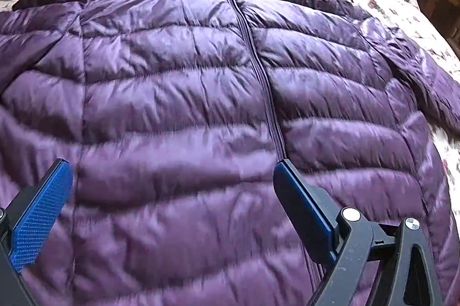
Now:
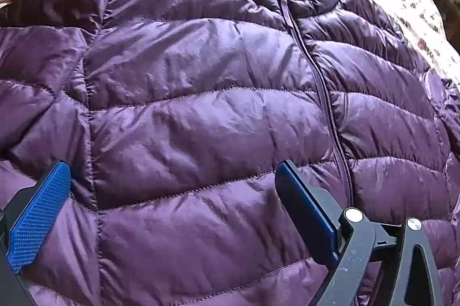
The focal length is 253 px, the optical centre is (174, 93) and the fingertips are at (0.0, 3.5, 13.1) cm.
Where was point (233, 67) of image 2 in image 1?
[173, 17]
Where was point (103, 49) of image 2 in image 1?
[91, 10]
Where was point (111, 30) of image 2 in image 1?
[96, 1]
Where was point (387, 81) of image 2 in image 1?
[312, 22]
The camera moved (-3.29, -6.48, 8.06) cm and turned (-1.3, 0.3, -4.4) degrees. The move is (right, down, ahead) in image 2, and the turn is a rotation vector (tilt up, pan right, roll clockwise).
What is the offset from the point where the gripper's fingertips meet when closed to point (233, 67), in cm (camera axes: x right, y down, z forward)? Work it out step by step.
Same point in image 1: (173, 17)
Lens distortion: too large to triangulate
Depth ≈ 15.3 cm
Right of the camera = (x - centre x) · depth / focal length = (233 - 174) · 15.3 / 253 = 3.6 cm
Down from the camera = (y - centre y) · depth / focal length = (67 - 93) · 15.3 / 253 = -1.6 cm
From the fingertips = (right, down, depth) - fingertips = (3.6, -1.6, 15.3) - (0.0, 3.5, 13.1) = (3.6, -5.1, 2.2) cm
If I closed now, would that point be between the fingertips? no
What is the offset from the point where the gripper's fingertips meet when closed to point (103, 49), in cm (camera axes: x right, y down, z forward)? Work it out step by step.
Same point in image 1: (91, 10)
Lens distortion: too large to triangulate
Depth ≈ 14.3 cm
Right of the camera ≈ -4.2 cm
Down from the camera ≈ -2.6 cm
From the fingertips = (right, down, depth) - fingertips = (-4.2, -2.6, 14.3) - (0.0, 3.5, 13.1) = (-4.2, -6.1, 1.2) cm
If I closed now, would that point be between the fingertips? no
